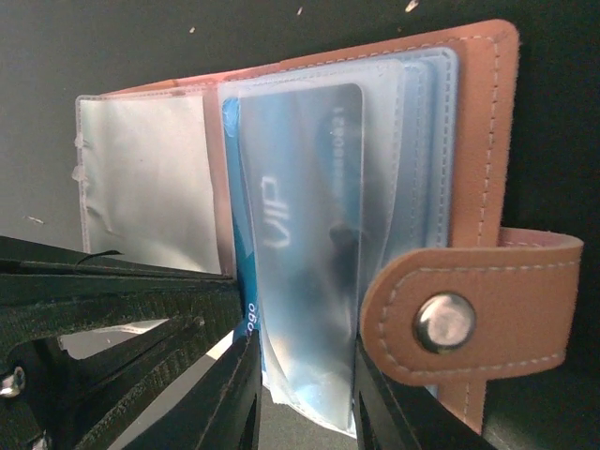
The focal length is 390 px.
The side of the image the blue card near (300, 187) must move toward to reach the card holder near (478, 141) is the right.
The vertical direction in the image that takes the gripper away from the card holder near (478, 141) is down.
